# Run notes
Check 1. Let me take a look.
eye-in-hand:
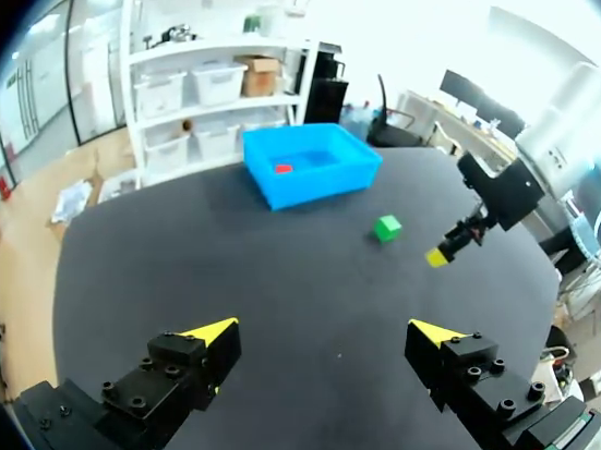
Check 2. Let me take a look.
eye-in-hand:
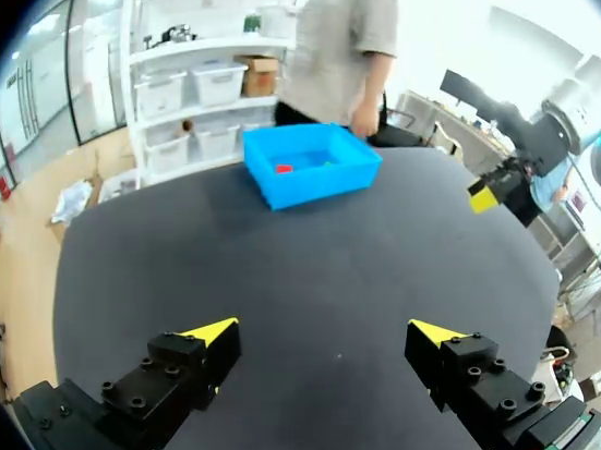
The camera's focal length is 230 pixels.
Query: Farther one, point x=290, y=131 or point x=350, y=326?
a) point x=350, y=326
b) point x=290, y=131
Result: b)
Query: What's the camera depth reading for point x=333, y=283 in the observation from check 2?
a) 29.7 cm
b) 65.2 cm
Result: a)
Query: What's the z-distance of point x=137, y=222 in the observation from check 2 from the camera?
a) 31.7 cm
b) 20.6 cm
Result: a)
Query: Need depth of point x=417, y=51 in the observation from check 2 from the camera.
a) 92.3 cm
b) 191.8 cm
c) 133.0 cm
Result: b)
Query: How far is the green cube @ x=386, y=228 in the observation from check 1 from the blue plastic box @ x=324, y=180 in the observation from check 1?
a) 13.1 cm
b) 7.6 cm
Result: a)
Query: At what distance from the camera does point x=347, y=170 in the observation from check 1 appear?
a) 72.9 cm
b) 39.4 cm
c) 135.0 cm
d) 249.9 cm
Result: b)
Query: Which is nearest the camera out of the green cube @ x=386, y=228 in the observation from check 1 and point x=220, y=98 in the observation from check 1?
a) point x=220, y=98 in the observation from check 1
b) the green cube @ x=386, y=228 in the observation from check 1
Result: b)
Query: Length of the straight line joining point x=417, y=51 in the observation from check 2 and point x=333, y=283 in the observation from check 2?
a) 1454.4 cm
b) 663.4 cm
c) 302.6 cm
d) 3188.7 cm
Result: c)
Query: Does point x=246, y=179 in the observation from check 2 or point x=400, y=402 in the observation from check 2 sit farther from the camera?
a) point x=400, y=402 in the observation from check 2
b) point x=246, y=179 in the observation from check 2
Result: b)
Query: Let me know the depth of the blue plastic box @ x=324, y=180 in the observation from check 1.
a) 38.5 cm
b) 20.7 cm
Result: a)
